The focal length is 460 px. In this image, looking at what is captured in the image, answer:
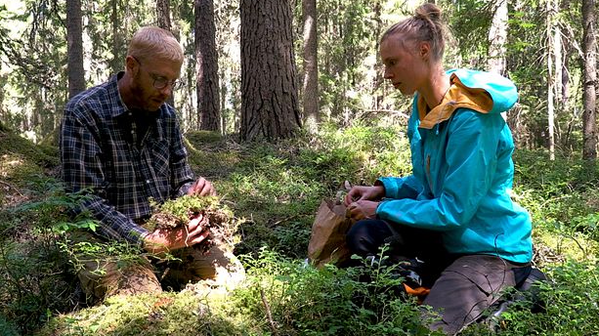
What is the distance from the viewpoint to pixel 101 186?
9.95 ft

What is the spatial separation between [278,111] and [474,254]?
192 inches

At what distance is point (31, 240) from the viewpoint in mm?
3920

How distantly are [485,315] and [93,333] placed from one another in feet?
7.06

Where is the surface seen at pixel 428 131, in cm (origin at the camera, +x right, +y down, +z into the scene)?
(86, -24, 314)

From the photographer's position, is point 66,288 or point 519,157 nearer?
point 66,288

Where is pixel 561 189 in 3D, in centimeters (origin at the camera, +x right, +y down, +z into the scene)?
(307, 25, 560)

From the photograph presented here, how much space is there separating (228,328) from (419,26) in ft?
7.07

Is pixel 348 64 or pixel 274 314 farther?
pixel 348 64

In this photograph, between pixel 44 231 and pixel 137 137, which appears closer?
pixel 44 231

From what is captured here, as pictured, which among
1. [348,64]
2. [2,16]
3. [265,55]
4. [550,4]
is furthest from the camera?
[348,64]

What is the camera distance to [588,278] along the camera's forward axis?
2638mm

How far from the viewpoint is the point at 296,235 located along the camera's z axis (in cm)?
409

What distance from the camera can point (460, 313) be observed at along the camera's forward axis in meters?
2.65

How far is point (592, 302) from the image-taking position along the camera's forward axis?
242 centimetres

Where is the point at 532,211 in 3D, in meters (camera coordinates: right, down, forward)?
(2.21, 0.41, 4.52)

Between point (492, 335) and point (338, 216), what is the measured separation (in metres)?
1.25

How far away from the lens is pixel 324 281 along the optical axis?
255cm

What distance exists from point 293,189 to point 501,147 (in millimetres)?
2836

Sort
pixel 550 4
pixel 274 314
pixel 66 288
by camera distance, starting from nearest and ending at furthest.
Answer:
pixel 274 314 < pixel 66 288 < pixel 550 4

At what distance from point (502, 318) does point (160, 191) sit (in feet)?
7.84

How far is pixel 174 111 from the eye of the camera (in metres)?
3.65

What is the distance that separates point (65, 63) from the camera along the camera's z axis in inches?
699
